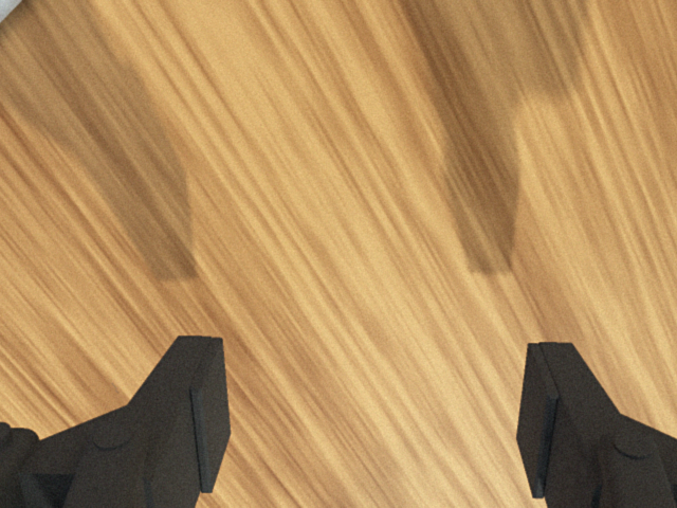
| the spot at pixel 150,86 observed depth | 4.5 inches |
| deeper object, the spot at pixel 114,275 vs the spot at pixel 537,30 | the spot at pixel 114,275 |
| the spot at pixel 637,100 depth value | 4.4 inches |
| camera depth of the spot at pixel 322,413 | 5.5 inches |
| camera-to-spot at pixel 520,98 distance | 4.4 inches |
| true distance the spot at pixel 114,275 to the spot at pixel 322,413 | 1.9 inches |
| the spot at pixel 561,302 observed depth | 5.0 inches |
